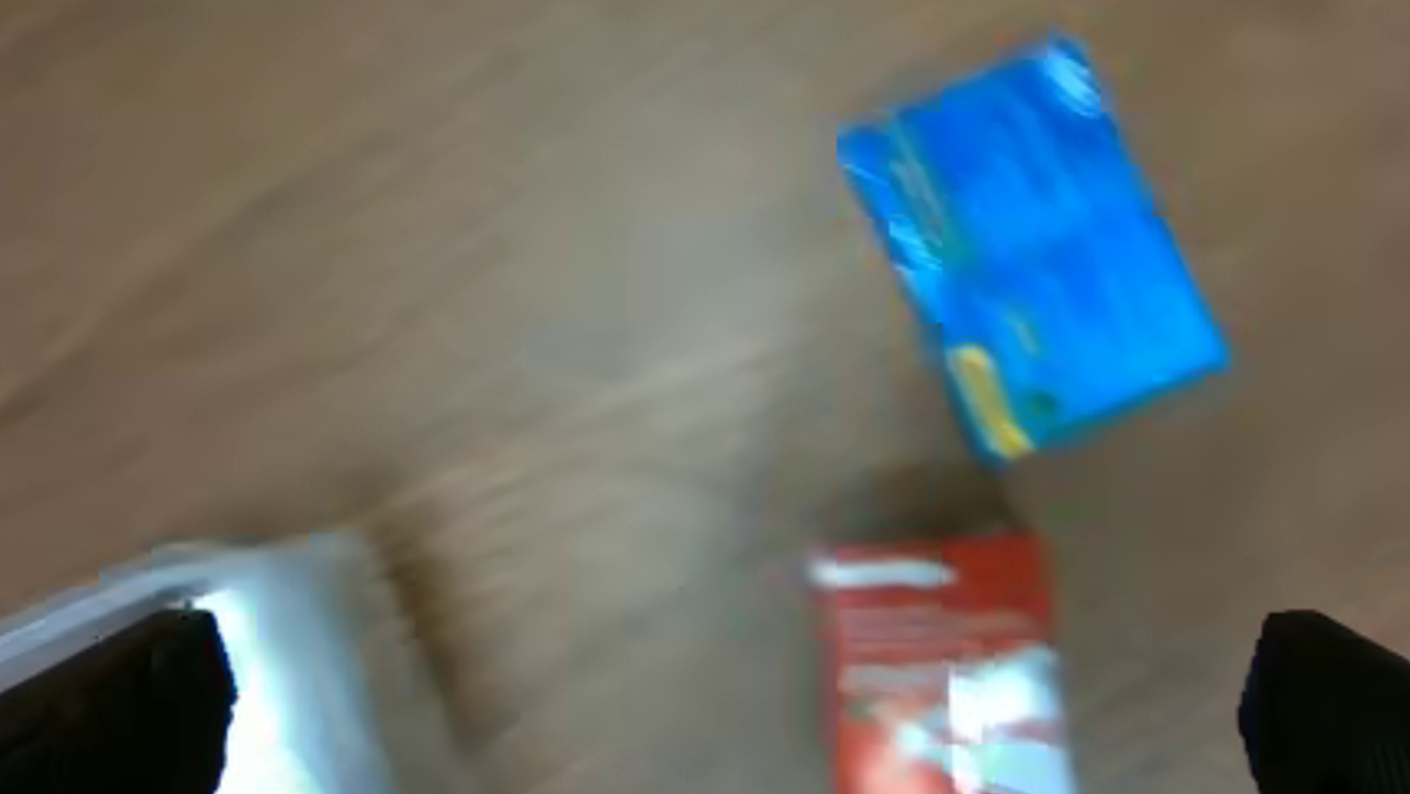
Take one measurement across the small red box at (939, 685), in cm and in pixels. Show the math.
Real span ≈ 6.8 cm
Edge pixels: (833, 698), (1055, 671)
Apparent span = √((1055 - 833)² + (698 - 671)²) = 224 px
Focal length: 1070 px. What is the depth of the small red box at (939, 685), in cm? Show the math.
Distance = focal length · real span / apparent span = 1070 · 6.8 / 224 = 32.5 cm
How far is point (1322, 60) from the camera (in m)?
0.360
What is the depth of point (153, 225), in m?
0.389
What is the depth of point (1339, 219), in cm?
35.6
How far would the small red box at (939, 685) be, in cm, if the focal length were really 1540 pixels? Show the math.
Distance = focal length · real span / apparent span = 1540 · 6.8 / 224 = 46.8 cm
